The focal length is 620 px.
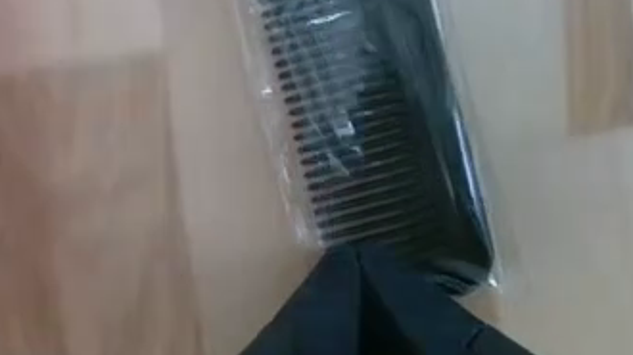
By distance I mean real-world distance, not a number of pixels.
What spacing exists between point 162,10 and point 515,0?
0.065 meters

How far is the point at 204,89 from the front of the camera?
0.113m

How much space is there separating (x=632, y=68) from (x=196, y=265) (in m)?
0.088

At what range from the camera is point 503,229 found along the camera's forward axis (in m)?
0.115

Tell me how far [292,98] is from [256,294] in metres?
0.036

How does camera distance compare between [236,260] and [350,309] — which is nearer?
[350,309]

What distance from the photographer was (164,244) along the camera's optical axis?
113 millimetres

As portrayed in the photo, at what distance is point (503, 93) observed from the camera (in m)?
0.115

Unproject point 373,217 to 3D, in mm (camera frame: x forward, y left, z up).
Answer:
(113, -10, -7)

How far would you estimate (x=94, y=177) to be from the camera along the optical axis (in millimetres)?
112

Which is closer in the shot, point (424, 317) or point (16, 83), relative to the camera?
point (424, 317)

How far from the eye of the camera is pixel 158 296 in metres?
0.113

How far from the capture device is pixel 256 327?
113mm

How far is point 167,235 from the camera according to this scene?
113 millimetres

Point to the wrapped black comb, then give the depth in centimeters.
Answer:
[342, 64], 11.2 centimeters

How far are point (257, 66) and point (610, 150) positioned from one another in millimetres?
67

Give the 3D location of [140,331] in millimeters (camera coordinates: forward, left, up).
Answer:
(113, 32, -28)
